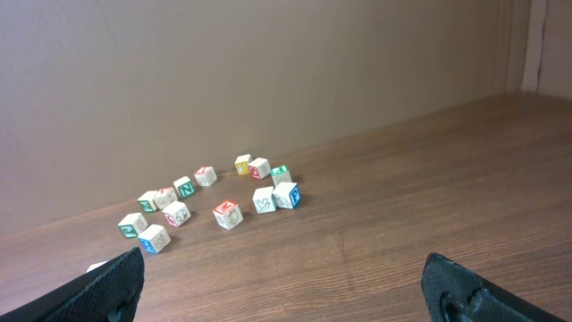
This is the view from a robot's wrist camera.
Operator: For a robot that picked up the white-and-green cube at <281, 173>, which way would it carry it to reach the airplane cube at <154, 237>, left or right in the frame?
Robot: Left
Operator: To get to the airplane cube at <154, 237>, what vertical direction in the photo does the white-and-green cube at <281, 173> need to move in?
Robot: Down
